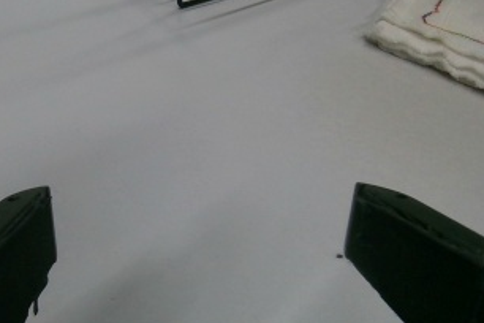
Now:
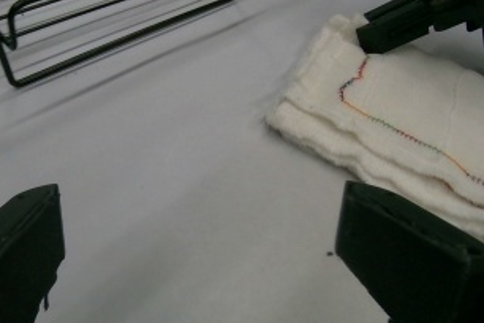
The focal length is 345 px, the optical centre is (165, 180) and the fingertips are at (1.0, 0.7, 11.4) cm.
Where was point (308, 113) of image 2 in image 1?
[401, 27]
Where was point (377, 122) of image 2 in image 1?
[456, 35]
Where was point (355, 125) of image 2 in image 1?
[439, 34]
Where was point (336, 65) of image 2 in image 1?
[417, 2]
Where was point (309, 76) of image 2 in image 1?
[398, 6]
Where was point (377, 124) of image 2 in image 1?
[456, 36]
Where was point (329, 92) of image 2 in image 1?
[415, 17]
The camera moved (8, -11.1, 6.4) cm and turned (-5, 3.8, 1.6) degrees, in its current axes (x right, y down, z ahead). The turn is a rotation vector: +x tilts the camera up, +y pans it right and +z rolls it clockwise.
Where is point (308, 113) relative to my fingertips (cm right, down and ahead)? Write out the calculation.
In image 1: (401, 27)
Lens distortion: small
Without the rotation = (401, 27) rotated by (5, -3.8, -1.6) degrees = (373, -9)
Parallax in y = -9 − 113 = -122 px
Pixels from centre = -9 − 180 = -189 px
Depth = (focal length × move down − pixels from centre × move ahead) ÷ parallax = (345 × (-11.1) − (-189) × 6.4) ÷ (-122) = (-3829.5 − (-1209.6)) ÷ (-122) = -2619.9 ÷ (-122) = 21.5 cm
Right of the camera = (x − centre x) × depth ÷ focal length = (308 − 165) × 21.5 ÷ 345 = 8.9 cm
Down from the camera = (y − centre y) × depth ÷ focal length = (113 − 180) × 21.5 ÷ 345 = -4.2 cm
From the fingertips = (right, down, depth) − fingertips = (8.9, -4.2, 21.5) − (1.0, 0.7, 11.4) = (7.9, -4.9, 10.1) cm
Between the fingers? no
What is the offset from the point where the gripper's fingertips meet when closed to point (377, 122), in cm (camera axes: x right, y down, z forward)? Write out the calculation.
In image 1: (456, 35)
Lens distortion: small
Without the rotation = (456, 35) rotated by (5, -3.8, -1.6) degrees = (425, -1)
Parallax in y = -1 − 122 = -123 px
Pixels from centre = -1 − 180 = -181 px
Depth = (focal length × move down − pixels from centre × move ahead) ÷ parallax = (345 × (-11.1) − (-181) × 6.4) ÷ (-123) = (-3829.5 − (-1158.4)) ÷ (-123) = -2671.1 ÷ (-123) = 21.7 cm
Right of the camera ≈ 13.5 cm
Down from the camera ≈ -3.7 cm
From the fingertips = (right, down, depth) − fingertips = (13.5, -3.7, 21.7) − (1.0, 0.7, 11.4) = (12.5, -4.4, 10.3) cm
Between the fingers? no
